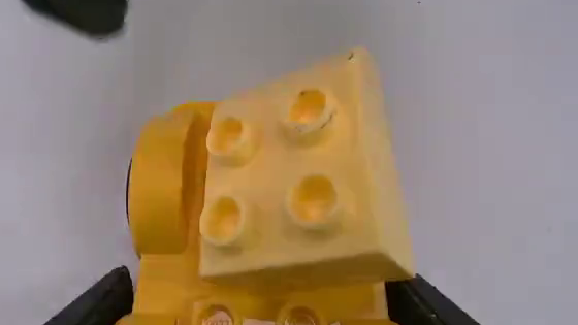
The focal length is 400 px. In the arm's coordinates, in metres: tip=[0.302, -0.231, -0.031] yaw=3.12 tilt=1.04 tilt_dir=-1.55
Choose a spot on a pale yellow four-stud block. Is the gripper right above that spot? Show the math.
Pale yellow four-stud block: pixel (294, 162)
Where the gripper would land: (258, 287)
Gap right in the image ≈ 0.009 m
Gap up in the image ≈ 0.012 m
Image right, in the arm's axes = (cos(yaw), sin(yaw)) = (cos(3.12), sin(3.12)) = (-1.000, 0.022)
Image up, in the arm's axes = (-sin(yaw), cos(yaw)) = (-0.022, -1.000)
Move = gap right * image right + gap up * image up = 0.009 * (-1.000, 0.022) + 0.012 * (-0.022, -1.000) = (-0.009, -0.012) m
Goal = tip + move = (0.302, -0.231) + (-0.009, -0.012) = (0.293, -0.243) m
Distance to move = sqrt((-0.009)^2 + (-0.012)^2) = 0.015 m
Lined up (within 0.02 m)? 0.015 < 0.02, so yes
